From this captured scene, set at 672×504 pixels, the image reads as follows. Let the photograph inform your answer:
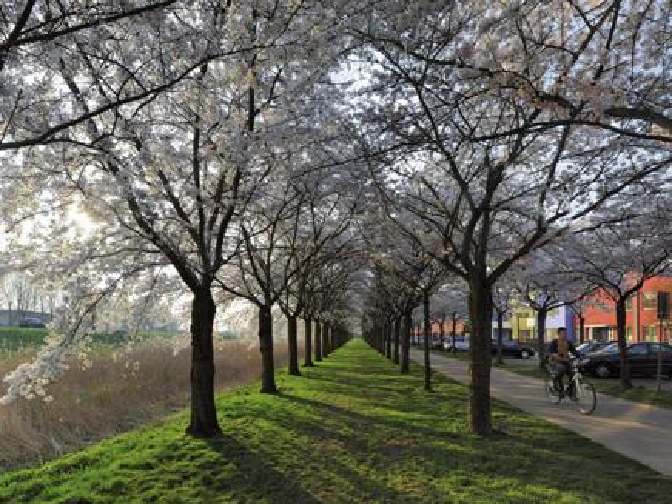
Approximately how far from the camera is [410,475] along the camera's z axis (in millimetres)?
6780

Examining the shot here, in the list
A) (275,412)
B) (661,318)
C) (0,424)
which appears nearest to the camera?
(0,424)

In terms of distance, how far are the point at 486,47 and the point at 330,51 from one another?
1.80m

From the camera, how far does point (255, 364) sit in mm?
25008

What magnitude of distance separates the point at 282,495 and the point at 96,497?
6.77 ft

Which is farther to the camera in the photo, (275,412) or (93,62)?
(275,412)

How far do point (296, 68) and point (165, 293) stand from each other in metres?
7.88

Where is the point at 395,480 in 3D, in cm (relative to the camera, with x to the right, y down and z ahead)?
(70, 268, 662)

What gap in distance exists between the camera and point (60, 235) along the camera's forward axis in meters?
9.96

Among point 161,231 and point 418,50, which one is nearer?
point 418,50

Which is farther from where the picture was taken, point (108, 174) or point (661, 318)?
point (661, 318)

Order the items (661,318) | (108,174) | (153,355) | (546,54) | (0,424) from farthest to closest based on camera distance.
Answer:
(153,355) > (661,318) > (0,424) > (108,174) > (546,54)

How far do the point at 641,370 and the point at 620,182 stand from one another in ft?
46.7

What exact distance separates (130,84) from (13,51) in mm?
2981

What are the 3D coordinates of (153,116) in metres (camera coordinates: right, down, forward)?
(-2.69, -2.00, 8.54)

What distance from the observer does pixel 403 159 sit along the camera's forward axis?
940 cm

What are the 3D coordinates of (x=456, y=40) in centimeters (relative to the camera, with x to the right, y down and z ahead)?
(153, -267, 711)

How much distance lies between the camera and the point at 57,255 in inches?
387

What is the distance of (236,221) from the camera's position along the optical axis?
10.5 meters

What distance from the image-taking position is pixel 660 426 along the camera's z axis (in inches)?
396

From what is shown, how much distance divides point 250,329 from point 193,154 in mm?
18161

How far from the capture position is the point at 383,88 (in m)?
7.83

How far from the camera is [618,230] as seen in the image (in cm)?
1458
